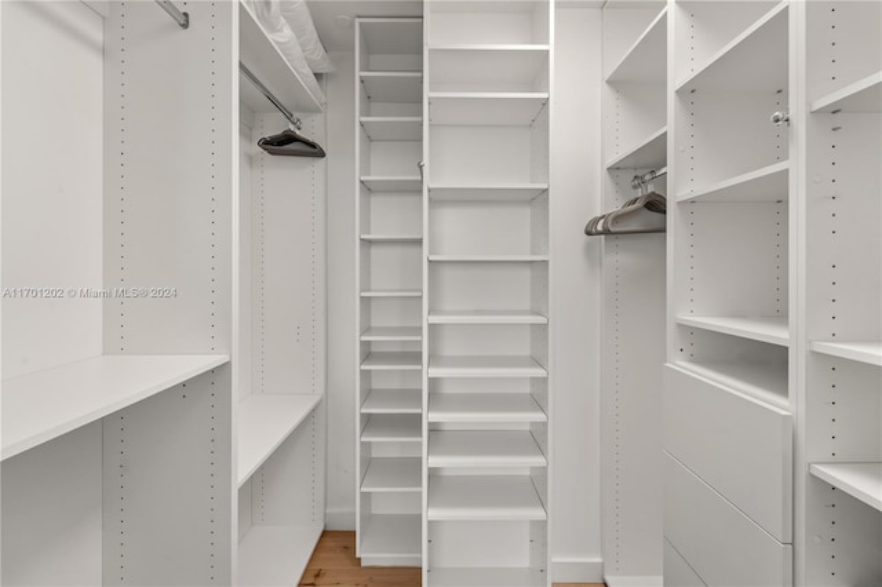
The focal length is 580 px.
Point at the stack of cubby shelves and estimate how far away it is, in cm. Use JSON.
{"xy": [389, 287], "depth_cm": 261.8}
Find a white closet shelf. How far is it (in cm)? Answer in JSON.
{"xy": [484, 448], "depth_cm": 222.1}
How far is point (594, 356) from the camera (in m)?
2.420
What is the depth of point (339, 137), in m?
2.662
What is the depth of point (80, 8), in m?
1.430
